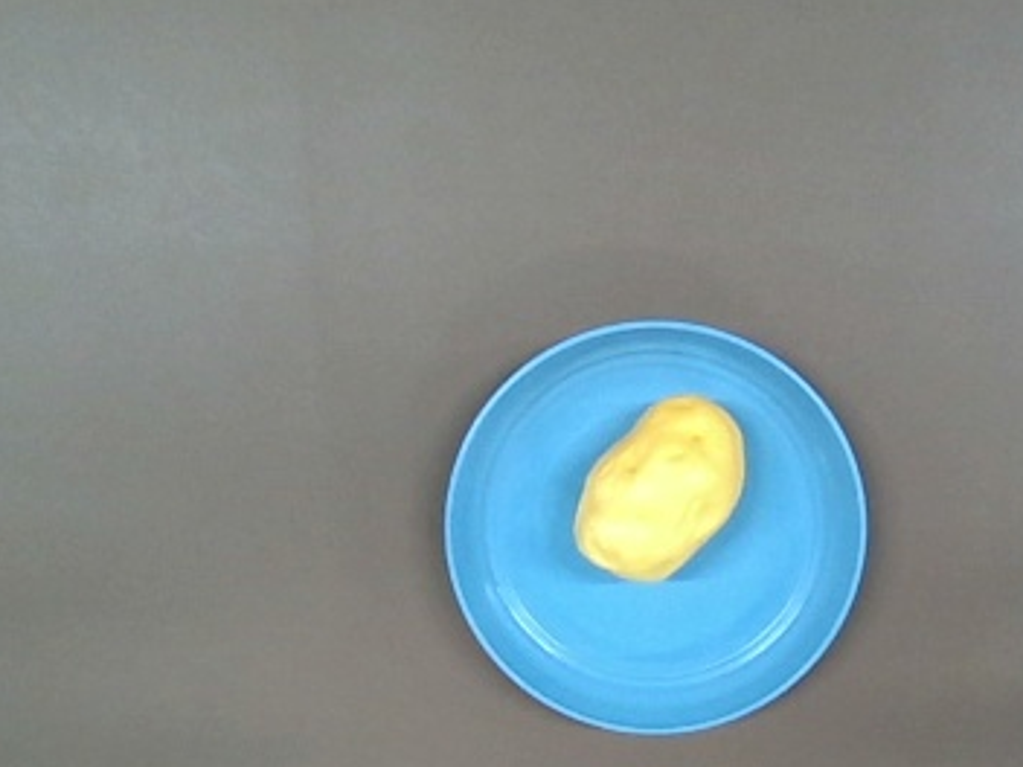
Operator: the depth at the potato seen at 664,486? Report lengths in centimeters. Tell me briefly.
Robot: The potato seen at 664,486 has a depth from the camera of 50.3 centimeters.
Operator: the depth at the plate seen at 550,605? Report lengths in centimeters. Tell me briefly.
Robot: The plate seen at 550,605 has a depth from the camera of 56.1 centimeters.
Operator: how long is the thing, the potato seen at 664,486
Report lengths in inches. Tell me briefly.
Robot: Measured end to end, the potato seen at 664,486 is approximately 3.7 inches.
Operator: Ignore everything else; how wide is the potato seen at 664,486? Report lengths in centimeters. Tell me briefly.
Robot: In reality, the potato seen at 664,486 is 6.1 centimeters wide.
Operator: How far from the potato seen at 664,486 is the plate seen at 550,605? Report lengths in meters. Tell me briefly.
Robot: distance from the plate seen at 550,605 to the potato seen at 664,486 is roughly 0.098 meters
